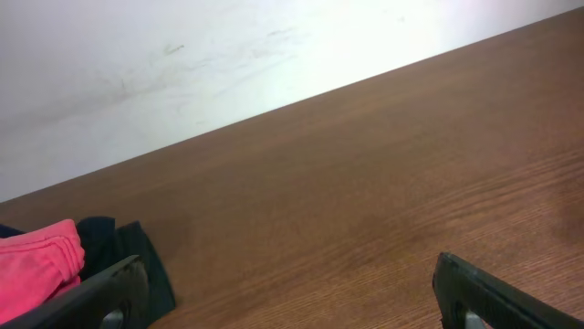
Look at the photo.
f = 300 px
Operator: Estimate how far the spot at pixel (x=338, y=100) lies from the spot at pixel (x=80, y=26) in the physical scene. Round it. Use a full sentence.
Robot: The distance of the spot at pixel (x=80, y=26) from the spot at pixel (x=338, y=100) is about 0.46 m.
Operator: Is the separation between the spot at pixel (x=80, y=26) and the camera under 0.23 m? (Y/N)
Robot: N
Operator: Does the spot at pixel (x=411, y=71) or the spot at pixel (x=49, y=284) sit farther from the camera? Use a full sentence.
Robot: Comparing the spot at pixel (x=411, y=71) with the spot at pixel (x=49, y=284), the object at greater depth is the spot at pixel (x=411, y=71).
Operator: the depth at the spot at pixel (x=370, y=208)? Round it. Use a full sentence.
Robot: Looking through the camera, the spot at pixel (x=370, y=208) is about 0.34 m away.
Operator: Depth of the spot at pixel (x=46, y=160) from the viewer? Round it. Use a full sentence.
Robot: The z-distance from the camera to the spot at pixel (x=46, y=160) is 0.56 m.
Operator: How much distance separates the camera from the spot at pixel (x=338, y=100)? Round it. Use a full sentence.
Robot: From the lens, the spot at pixel (x=338, y=100) is about 0.60 m away.
